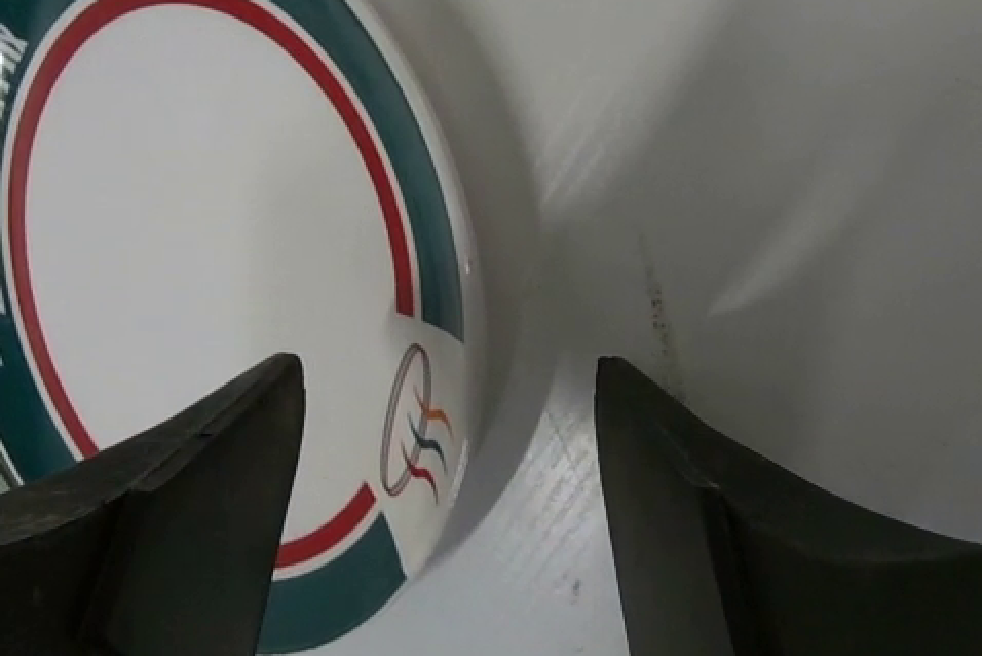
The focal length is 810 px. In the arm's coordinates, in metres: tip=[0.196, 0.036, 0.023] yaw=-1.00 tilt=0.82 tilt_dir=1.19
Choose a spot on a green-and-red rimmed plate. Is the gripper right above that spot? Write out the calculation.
Green-and-red rimmed plate: pixel (214, 179)
Going straight down, the gripper lands at: (447, 378)
Gap right in the picture ~ -0.070 m
Gap up in the picture ~ 0.032 m
Picture right, in the arm's axes = (cos(yaw), sin(yaw)) = (cos(-1.00), sin(-1.00)) = (0.540, -0.841)
Picture up, in the arm's axes = (-sin(yaw), cos(yaw)) = (0.841, 0.540)
Move = gap right * picture right + gap up * picture up = -0.070 * (0.540, -0.841) + 0.032 * (0.841, 0.540) = (-0.011, 0.076) m
New position = tip + move = (0.196, 0.036) + (-0.011, 0.076) = (0.185, 0.112) m
Distance to move = sqrt((-0.011)**2 + 0.076**2) = 0.077 m
Lined up (within 0.02 m)? 0.077 >= 0.02, so no
